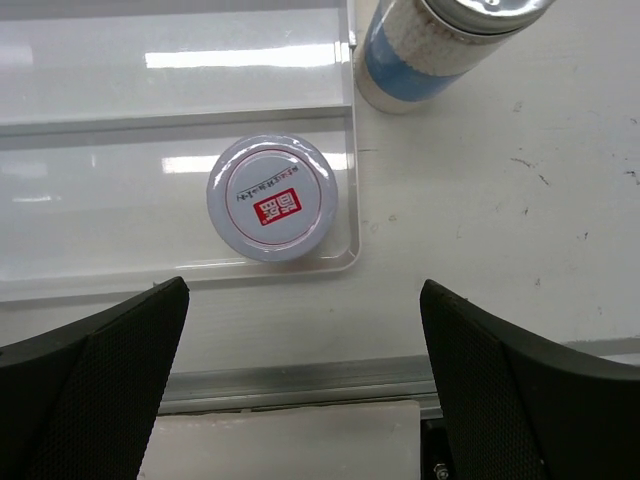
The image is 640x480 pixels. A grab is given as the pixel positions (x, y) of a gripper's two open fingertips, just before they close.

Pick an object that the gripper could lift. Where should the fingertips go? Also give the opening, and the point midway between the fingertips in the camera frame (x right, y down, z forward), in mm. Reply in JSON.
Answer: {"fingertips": [[234, 126], [315, 262]], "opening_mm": 84, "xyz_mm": [-24, -27, 211]}

